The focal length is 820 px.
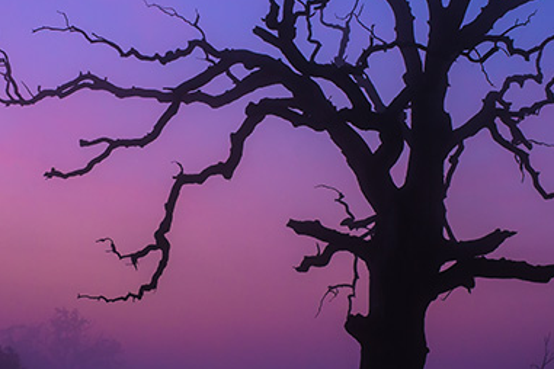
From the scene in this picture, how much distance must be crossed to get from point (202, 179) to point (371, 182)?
11.7 feet

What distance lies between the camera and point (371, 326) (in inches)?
641

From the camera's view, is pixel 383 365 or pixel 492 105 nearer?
pixel 383 365

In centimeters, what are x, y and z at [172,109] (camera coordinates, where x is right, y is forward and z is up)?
(-233, 1802, 167)

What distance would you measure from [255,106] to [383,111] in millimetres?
3020

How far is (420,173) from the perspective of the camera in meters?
17.5

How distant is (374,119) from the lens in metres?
16.9

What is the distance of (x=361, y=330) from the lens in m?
16.3

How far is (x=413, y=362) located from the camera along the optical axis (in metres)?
16.3

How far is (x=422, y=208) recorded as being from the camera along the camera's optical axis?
56.2 ft

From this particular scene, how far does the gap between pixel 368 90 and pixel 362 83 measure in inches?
8.9

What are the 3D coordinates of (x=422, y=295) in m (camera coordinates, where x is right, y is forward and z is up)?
(2.89, 16.70, -2.22)

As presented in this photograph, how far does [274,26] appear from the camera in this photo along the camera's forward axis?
1636 cm

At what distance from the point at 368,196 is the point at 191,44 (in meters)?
5.17

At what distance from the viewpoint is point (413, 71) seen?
18.5m

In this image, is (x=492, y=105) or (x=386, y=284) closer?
(x=386, y=284)

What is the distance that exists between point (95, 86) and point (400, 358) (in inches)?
345

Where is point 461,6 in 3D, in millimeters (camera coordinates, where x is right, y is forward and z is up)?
(4034, 18365, 3920)

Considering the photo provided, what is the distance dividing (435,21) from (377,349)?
7.28 meters

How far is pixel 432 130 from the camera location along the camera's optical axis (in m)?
17.8
